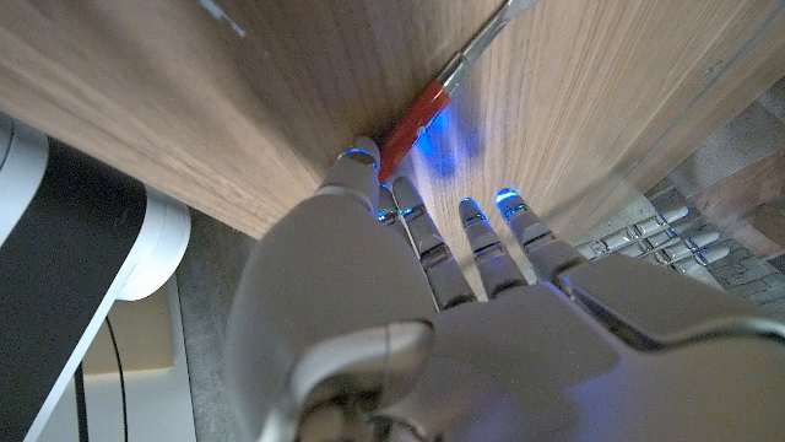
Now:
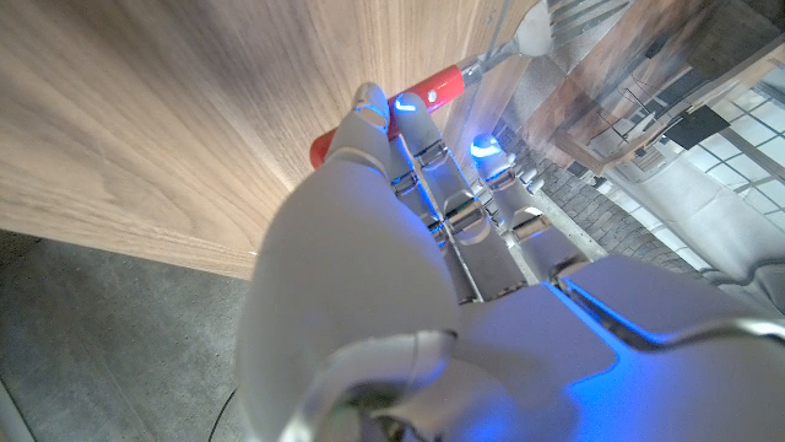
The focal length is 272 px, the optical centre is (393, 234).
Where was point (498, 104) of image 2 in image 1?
[671, 161]
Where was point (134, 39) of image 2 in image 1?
[382, 107]
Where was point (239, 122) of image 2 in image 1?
[422, 171]
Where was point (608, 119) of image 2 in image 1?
out of view
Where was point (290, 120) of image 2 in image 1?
[460, 171]
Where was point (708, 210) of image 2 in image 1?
out of view
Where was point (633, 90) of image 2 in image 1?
out of view
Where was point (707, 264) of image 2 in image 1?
out of view
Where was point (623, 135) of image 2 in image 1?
out of view
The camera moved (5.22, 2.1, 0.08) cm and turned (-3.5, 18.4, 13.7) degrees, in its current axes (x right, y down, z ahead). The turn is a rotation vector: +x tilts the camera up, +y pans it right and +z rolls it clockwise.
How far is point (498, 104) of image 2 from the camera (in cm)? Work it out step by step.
Same point in image 1: (671, 161)
Lens distortion: small, but non-square pixels can throw off triangulation
Estimated depth ≈ 73.7 cm
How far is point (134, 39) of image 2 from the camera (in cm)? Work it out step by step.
Same point in image 1: (382, 107)
Lens distortion: small, but non-square pixels can throw off triangulation
Estimated depth ≈ 11.8 cm
